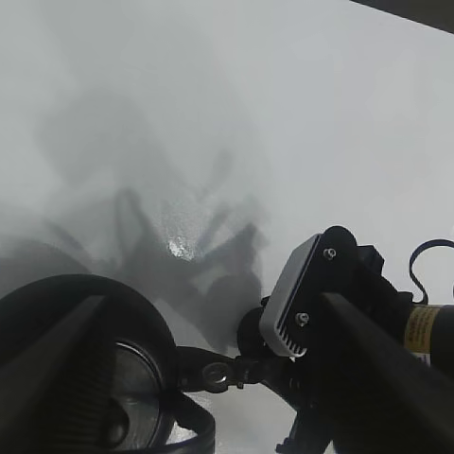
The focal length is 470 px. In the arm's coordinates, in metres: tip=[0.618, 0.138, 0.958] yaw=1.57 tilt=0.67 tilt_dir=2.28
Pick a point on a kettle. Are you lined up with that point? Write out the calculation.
Kettle: pixel (135, 320)
Where the gripper would land if lowered vertically: (27, 267)
Gap right in the image ≈ 0.045 m
Gap up in the image ≈ -0.026 m
Image right, in the arm's axes = (cos(yaw), sin(yaw)) = (cos(1.57), sin(1.57)) = (0.001, 1.000)
Image up, in the arm's axes = (-sin(yaw), cos(yaw)) = (-1.000, 0.001)
Move = gap right * image right + gap up * image up = 0.045 * (0.001, 1.000) + (-0.026) * (-1.000, 0.001) = (0.026, 0.045) m
Target = tip + move = (0.618, 0.138) + (0.026, 0.045) = (0.644, 0.183) m
Length of the move = sqrt(0.026^2 + 0.045^2) = 0.052 m
Lined up (within 0.02 m)? 0.052 >= 0.02, so no
